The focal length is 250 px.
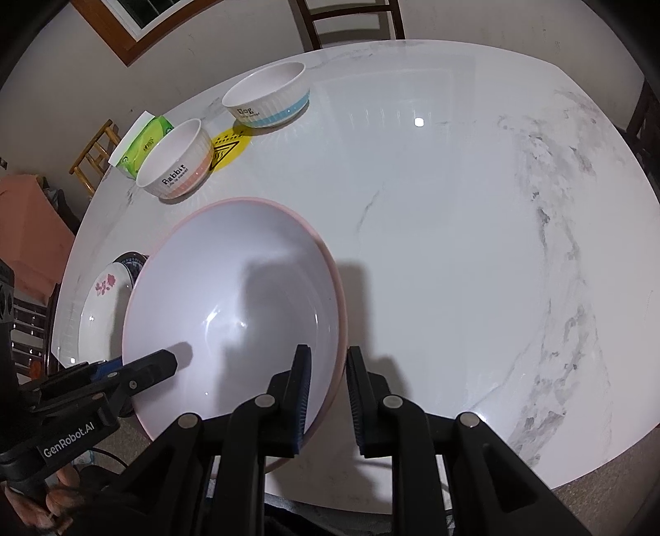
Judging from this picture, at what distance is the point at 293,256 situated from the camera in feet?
0.498

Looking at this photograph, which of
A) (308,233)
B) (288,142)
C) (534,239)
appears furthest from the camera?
(288,142)

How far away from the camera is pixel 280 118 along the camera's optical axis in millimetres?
252

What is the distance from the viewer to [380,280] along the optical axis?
0.180m

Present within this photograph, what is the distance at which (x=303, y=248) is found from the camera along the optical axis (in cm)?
13.9

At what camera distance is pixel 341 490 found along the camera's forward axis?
0.453 feet

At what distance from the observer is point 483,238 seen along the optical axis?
0.167 m

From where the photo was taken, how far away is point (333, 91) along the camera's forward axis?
11.05 inches

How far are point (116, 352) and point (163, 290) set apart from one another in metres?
0.178

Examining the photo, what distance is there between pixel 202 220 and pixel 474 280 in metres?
0.189

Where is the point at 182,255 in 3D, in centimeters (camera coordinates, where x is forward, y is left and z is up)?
(15.4, 9.9, 2.1)

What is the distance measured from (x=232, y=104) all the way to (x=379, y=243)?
0.268 m

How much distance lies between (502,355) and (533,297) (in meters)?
0.052

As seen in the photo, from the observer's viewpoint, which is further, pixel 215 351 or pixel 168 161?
pixel 168 161

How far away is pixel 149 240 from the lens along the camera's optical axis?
0.924ft

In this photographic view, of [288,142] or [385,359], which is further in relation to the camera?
[288,142]

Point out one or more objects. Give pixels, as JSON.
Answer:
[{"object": "wooden chair", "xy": [350, 11]}]

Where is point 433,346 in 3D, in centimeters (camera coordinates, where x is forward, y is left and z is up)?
(15.6, -7.2, -4.0)
